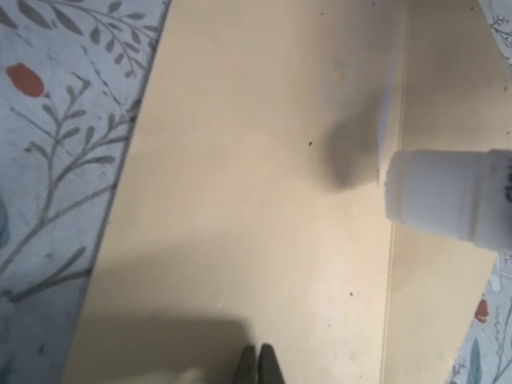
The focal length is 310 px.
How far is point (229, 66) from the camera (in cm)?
10.8
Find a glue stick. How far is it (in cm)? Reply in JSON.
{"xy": [436, 196], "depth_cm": 8.5}
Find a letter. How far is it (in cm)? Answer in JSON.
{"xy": [388, 90], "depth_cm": 14.2}
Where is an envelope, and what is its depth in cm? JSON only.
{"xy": [245, 148], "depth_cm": 10.6}
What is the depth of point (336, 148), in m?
0.123
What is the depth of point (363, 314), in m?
0.121
